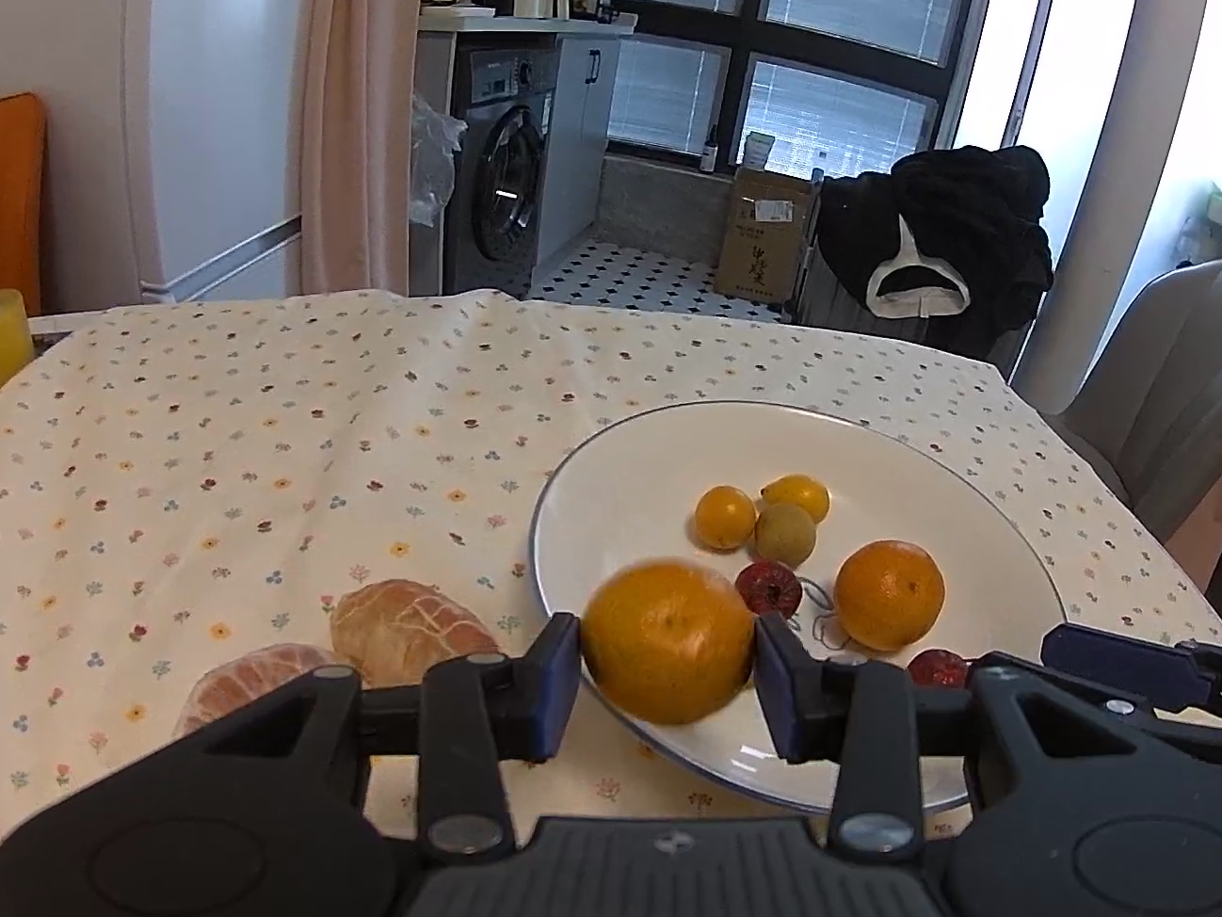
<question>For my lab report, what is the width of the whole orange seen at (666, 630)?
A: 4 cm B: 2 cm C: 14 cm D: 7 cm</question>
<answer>A: 4 cm</answer>
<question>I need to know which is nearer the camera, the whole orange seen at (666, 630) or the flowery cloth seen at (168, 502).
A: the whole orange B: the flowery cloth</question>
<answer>A: the whole orange</answer>
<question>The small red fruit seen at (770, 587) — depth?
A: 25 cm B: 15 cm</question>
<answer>A: 25 cm</answer>
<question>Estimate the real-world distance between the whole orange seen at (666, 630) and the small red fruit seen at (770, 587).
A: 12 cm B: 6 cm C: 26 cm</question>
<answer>A: 12 cm</answer>
